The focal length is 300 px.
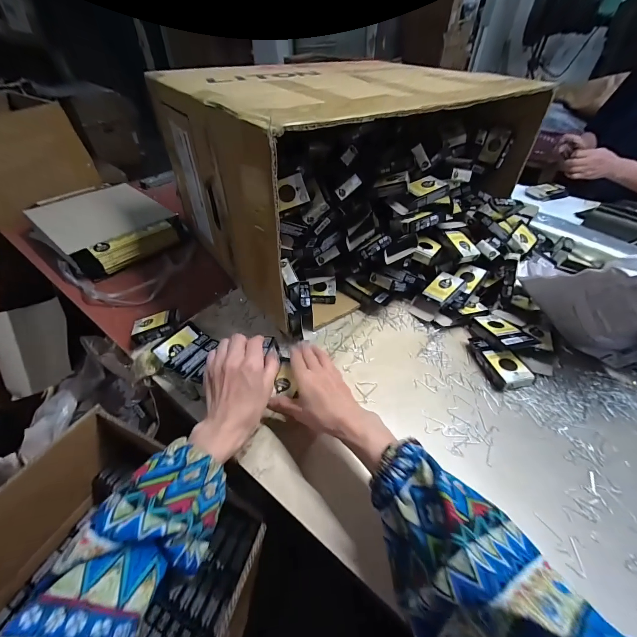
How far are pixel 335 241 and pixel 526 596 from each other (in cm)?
47.6

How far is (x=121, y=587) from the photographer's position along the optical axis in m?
0.23

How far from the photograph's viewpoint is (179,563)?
257 mm

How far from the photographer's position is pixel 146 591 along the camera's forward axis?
0.748 feet

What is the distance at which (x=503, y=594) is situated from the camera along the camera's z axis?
0.19m

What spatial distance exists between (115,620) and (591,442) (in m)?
0.54

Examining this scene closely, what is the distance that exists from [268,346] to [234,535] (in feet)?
1.00

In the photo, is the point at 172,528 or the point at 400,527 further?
the point at 400,527

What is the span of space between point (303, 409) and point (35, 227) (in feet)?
2.54

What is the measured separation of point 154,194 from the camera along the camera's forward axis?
3.238ft

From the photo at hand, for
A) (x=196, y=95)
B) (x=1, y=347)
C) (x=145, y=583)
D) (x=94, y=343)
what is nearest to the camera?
(x=145, y=583)

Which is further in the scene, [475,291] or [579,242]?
[579,242]

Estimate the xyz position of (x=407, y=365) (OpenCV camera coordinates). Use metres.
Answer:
(0.143, 0.076, 0.491)

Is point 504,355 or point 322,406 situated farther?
point 504,355

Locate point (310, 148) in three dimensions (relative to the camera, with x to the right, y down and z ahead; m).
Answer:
(-0.014, -0.299, 0.537)

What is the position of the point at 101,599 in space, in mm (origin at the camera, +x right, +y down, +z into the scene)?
(-154, 200, 217)

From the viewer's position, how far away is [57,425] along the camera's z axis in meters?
0.65

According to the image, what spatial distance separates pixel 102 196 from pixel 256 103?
597mm

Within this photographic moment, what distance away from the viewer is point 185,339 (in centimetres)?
47.2

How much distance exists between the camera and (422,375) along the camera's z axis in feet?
1.57

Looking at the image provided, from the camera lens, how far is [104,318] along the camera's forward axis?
22.29 inches

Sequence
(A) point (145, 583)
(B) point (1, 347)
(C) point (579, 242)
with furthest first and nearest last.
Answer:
(B) point (1, 347)
(C) point (579, 242)
(A) point (145, 583)

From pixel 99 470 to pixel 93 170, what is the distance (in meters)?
0.93
